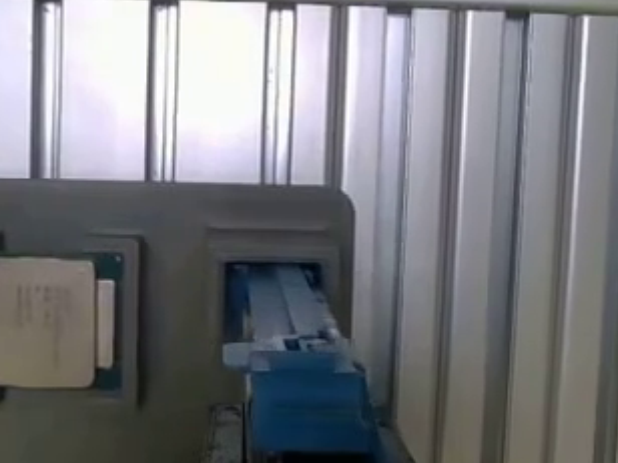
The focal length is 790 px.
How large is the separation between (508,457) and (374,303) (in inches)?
2.88

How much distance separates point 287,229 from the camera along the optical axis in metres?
0.26

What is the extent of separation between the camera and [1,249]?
0.26m

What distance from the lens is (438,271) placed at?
27.9 cm

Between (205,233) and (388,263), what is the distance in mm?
64

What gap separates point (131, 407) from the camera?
0.863 ft

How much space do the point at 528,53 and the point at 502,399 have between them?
0.12 meters

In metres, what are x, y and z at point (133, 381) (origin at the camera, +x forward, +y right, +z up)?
(0.258, -0.058, -0.049)

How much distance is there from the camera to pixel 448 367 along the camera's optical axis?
0.28 m

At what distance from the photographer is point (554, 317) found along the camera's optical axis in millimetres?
285

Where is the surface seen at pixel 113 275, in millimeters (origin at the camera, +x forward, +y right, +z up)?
(251, -63, -14)

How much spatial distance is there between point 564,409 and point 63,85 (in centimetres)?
20.7

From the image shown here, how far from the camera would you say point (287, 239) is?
24.7 cm

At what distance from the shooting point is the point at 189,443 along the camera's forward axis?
272 mm

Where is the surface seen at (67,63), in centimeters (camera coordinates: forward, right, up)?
(25.9, -8.2, 5.7)

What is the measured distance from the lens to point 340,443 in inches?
4.98

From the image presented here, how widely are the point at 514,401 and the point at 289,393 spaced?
176 millimetres

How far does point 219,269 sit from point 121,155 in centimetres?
5.9
